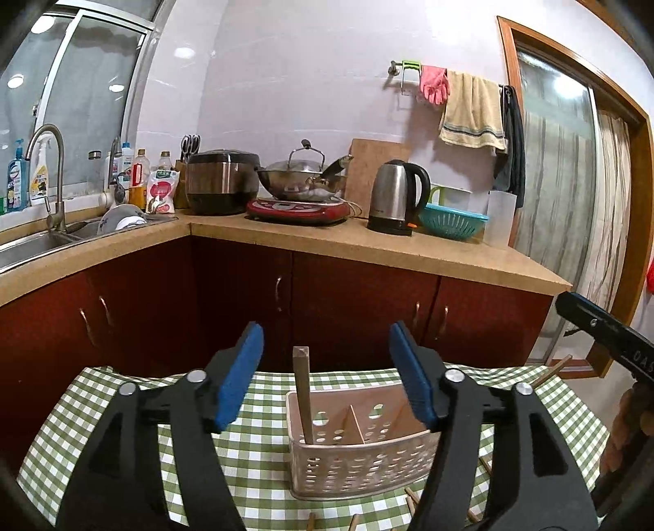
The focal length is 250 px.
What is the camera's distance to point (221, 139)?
46.84 inches

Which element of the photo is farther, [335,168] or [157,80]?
[157,80]

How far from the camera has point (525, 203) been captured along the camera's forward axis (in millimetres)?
1100

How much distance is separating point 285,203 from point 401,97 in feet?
2.461

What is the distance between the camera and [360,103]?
0.975 metres

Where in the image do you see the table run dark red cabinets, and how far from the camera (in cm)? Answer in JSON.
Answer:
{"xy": [359, 311], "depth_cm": 62.0}

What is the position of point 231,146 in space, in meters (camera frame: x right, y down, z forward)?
(-0.513, -0.635, 1.183)

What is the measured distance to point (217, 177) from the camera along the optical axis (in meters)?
0.770

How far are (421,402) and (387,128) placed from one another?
3.741 ft

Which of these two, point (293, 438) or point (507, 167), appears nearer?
point (293, 438)

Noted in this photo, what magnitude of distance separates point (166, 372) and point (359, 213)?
94.1 cm

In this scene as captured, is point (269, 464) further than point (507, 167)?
No

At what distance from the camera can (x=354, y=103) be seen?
980 mm

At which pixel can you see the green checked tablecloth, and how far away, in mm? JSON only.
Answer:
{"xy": [253, 441], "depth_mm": 263}

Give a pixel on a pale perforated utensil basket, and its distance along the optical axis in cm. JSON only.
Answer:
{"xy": [359, 454], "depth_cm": 15.3}

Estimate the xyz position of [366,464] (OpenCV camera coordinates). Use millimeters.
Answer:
(33, 171, 163)

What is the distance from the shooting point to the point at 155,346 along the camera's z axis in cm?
58.0

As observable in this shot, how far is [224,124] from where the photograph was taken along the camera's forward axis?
1.164m

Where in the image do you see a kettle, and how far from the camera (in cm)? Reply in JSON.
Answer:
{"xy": [394, 202], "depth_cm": 72.5}

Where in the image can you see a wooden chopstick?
[302, 392]

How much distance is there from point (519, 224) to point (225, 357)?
1.581 metres

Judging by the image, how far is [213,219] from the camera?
0.751m
